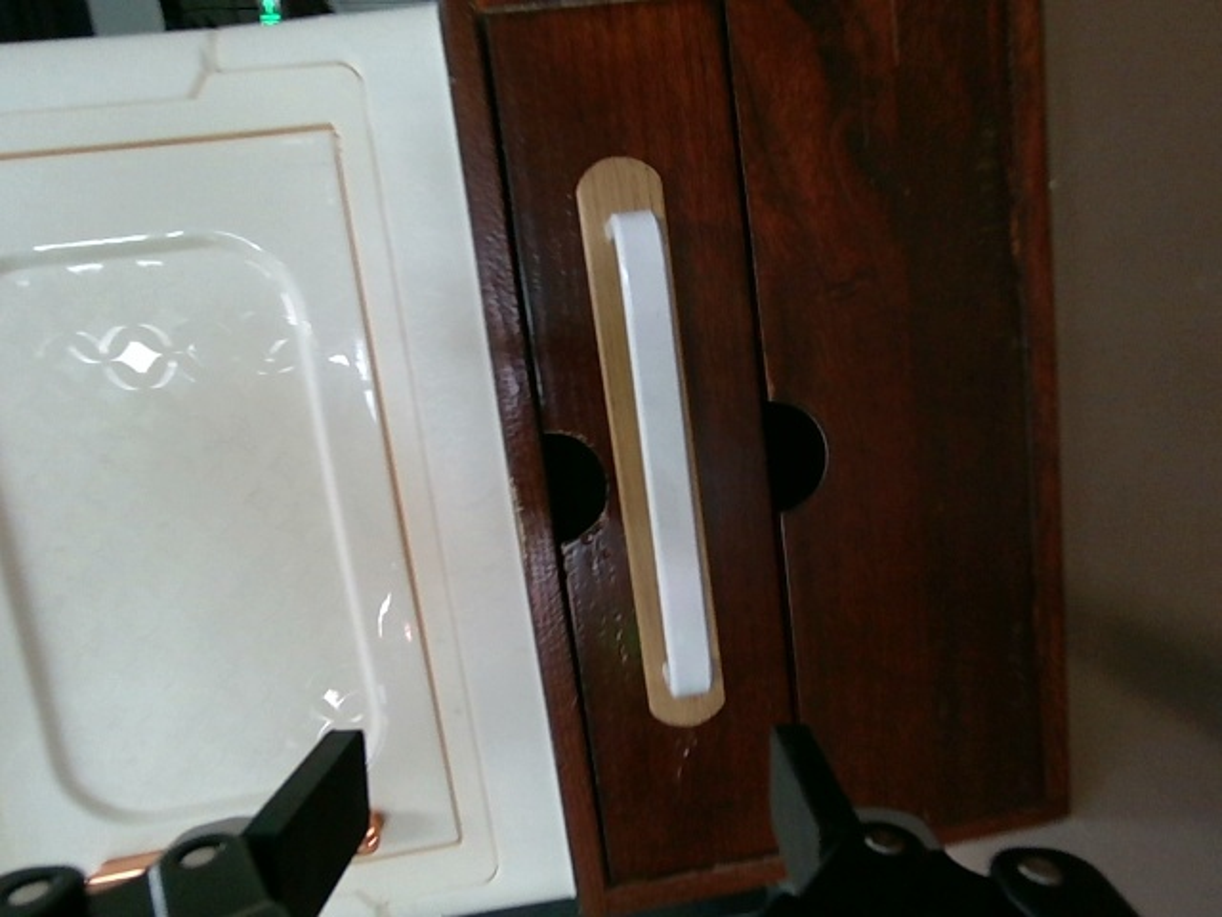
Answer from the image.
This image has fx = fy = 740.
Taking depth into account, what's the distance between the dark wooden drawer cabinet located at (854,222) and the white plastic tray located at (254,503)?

I'd say 235 millimetres.

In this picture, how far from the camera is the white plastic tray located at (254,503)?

Around 262 millimetres.

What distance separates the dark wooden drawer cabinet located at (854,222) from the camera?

Approximately 261 millimetres.

